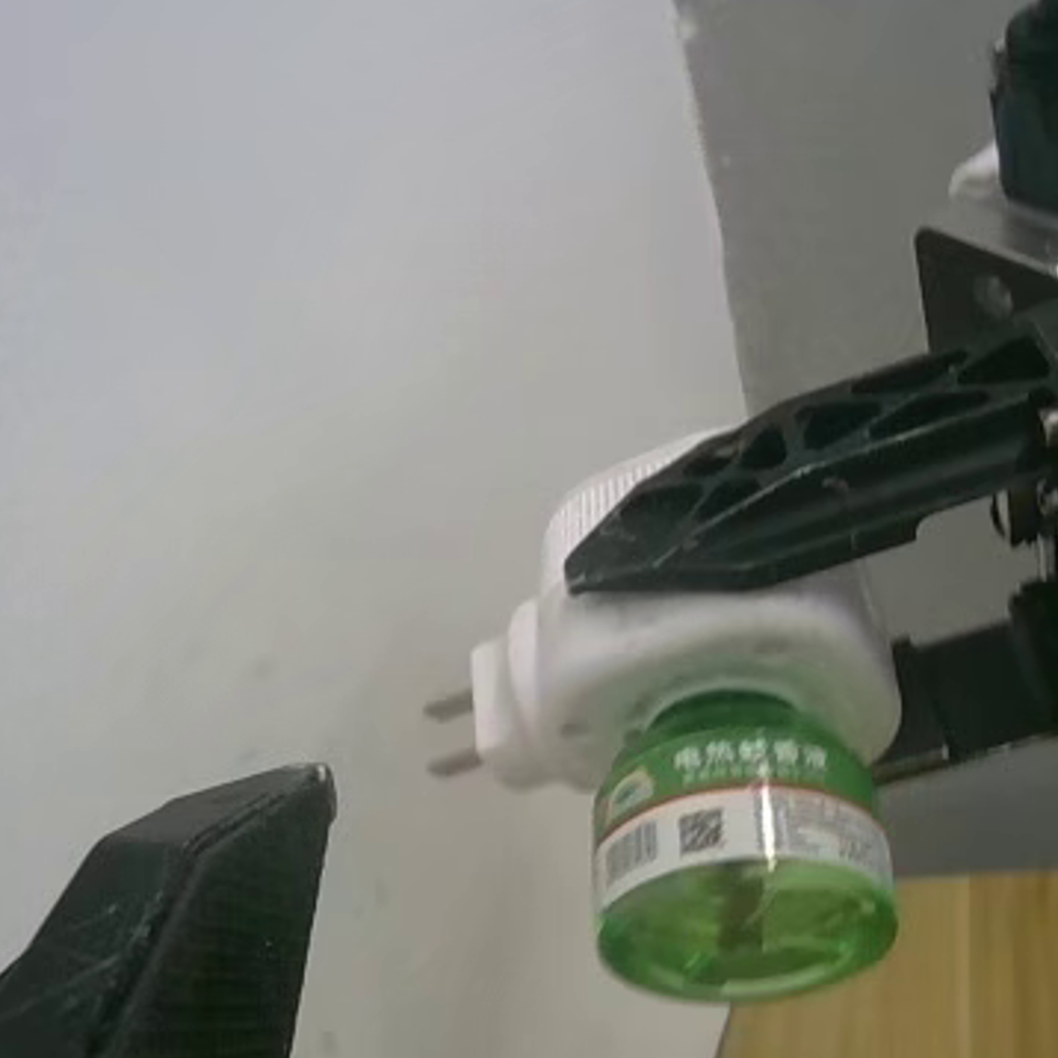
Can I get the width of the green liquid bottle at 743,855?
1.3 inches
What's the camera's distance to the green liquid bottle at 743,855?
5.0 inches
